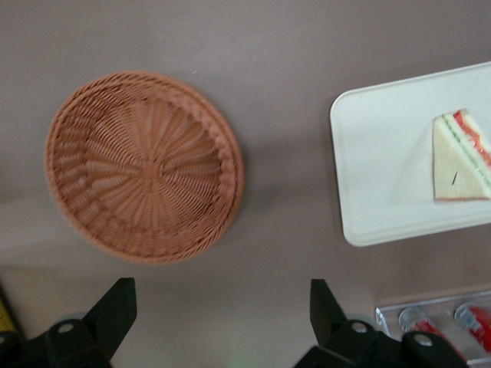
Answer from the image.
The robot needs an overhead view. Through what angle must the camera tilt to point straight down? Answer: Approximately 17 degrees.
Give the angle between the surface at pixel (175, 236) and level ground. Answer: Approximately 46 degrees.
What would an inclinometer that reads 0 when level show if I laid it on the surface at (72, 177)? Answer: Approximately 57 degrees.
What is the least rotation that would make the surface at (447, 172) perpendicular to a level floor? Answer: Approximately 23 degrees.
